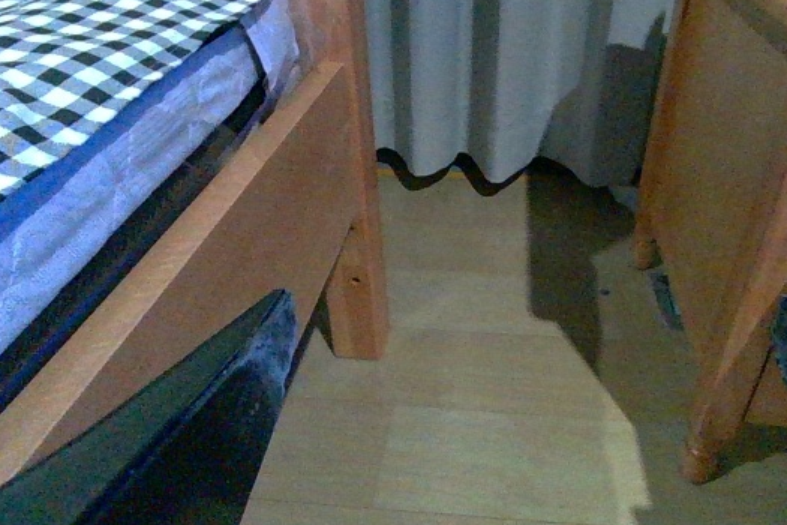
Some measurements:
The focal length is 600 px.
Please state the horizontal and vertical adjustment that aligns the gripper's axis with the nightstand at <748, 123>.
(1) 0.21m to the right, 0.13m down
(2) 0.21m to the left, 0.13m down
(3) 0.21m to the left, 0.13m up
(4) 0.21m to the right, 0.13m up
1
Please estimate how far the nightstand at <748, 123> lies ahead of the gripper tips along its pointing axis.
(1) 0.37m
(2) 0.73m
1
